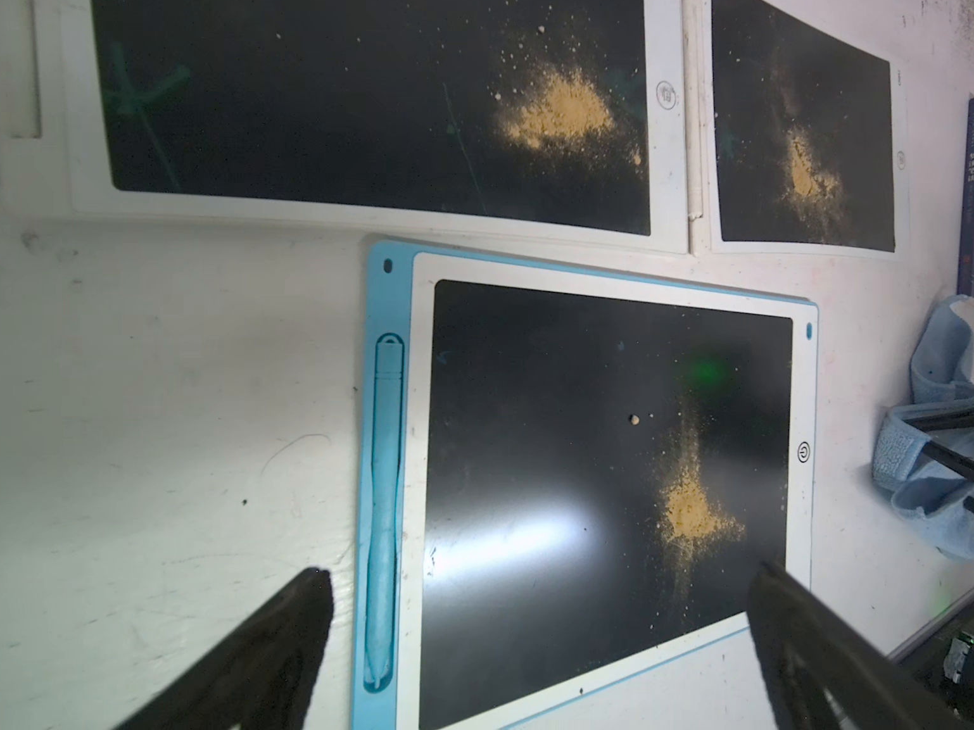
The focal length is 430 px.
> Would you disagree or agree that, from the camera's view, the blue stylus is not on the gripper's left?
disagree
> To keep a napkin apart from the light-blue cloth located at (926, 488), which side of the photo, right or left, should it be placed on?
left
